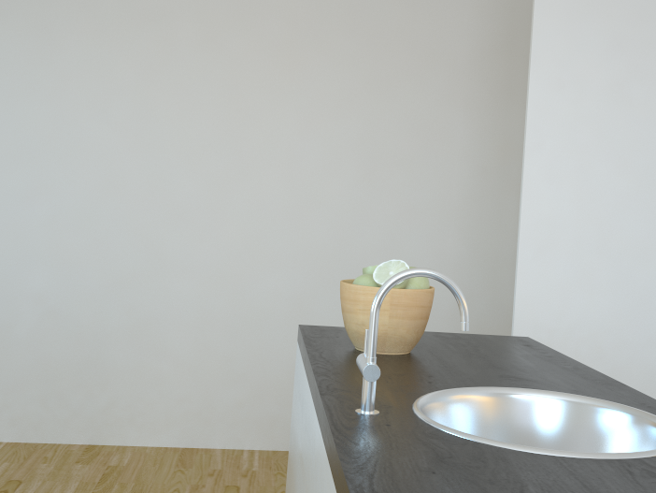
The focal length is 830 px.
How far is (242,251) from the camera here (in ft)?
14.2

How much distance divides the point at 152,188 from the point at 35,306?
809 millimetres

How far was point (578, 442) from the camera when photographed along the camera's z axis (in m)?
1.41

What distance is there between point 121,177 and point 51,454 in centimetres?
136

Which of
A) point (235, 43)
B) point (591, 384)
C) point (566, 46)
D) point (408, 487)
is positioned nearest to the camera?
point (408, 487)

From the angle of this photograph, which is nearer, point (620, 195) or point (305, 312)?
point (620, 195)

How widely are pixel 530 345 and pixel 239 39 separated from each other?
2780 millimetres

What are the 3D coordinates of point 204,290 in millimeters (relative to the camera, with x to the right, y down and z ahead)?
(-628, 219, 4316)

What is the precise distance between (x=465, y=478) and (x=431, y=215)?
3.49 meters

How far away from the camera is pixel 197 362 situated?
4.33 m

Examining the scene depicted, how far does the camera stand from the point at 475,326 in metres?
4.44

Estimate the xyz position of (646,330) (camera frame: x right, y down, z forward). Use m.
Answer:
(1.21, 0.32, 3.10)

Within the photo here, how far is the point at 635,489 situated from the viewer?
3.10ft

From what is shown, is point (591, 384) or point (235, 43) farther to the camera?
point (235, 43)

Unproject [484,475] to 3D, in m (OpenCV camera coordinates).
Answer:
(0.18, 0.26, 0.97)

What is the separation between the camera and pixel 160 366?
4.32 meters

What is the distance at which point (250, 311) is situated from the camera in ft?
14.2

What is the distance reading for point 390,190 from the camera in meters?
4.37

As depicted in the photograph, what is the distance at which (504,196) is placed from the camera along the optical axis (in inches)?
174

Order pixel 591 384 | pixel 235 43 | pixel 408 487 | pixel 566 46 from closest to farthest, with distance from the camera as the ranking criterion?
1. pixel 408 487
2. pixel 591 384
3. pixel 566 46
4. pixel 235 43

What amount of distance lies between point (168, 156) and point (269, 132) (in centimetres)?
53

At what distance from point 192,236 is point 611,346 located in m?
2.17

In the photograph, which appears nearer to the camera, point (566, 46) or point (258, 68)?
point (566, 46)
